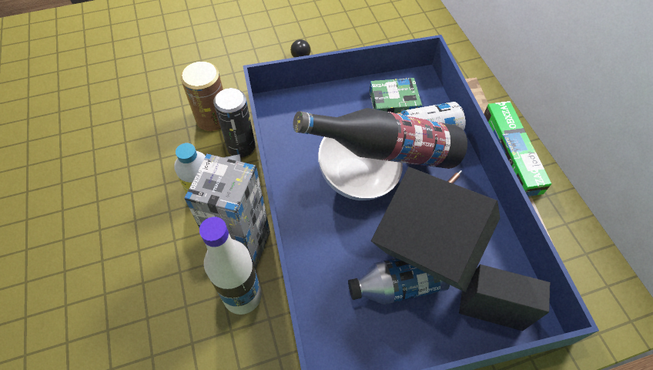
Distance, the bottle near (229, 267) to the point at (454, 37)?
approximately 75.3 cm
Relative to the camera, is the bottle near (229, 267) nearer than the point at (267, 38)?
yes
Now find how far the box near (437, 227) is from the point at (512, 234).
approximately 23.6 cm
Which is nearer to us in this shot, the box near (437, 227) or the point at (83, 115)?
the box near (437, 227)
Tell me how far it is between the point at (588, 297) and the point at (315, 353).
approximately 43.5 cm
